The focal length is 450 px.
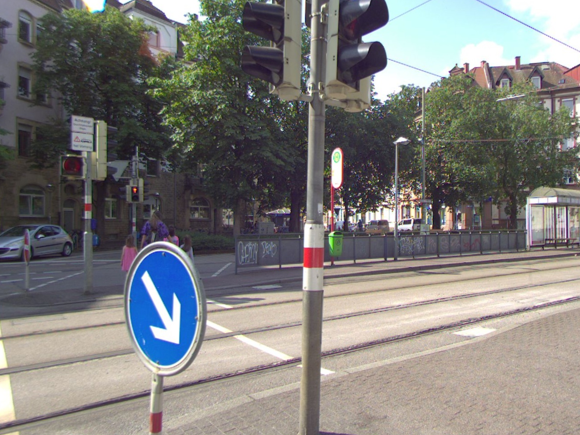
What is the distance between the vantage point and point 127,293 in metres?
8.62

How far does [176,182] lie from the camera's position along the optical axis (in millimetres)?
40398

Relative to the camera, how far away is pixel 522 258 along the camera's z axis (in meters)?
16.1

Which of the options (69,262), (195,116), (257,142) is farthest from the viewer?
(195,116)

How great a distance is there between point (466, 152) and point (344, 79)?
3431cm

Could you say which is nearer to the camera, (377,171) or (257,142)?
(257,142)

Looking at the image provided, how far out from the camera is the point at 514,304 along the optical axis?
287 inches

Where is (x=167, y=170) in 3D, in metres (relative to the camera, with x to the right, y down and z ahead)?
(-10.61, -3.94, 39.52)

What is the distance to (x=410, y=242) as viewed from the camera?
52.8 feet

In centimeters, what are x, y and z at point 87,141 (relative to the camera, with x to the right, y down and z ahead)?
(-401, -146, 911)

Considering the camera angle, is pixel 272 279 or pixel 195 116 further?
pixel 195 116

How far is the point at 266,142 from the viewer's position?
72.2ft

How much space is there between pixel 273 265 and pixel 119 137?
17814mm

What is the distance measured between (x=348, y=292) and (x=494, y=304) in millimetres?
2601

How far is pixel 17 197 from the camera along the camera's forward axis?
31.9 metres

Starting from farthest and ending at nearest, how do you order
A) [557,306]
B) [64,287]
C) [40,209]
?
[40,209] > [64,287] > [557,306]

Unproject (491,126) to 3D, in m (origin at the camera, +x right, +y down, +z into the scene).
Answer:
(16.20, -7.01, 35.14)

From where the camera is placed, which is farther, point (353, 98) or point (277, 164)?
point (277, 164)

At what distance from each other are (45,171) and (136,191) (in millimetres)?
16935

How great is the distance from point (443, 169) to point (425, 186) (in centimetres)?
233

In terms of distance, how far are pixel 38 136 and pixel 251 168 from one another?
11.5 meters

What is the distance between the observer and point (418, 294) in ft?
27.8

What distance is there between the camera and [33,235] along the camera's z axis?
63.0 feet
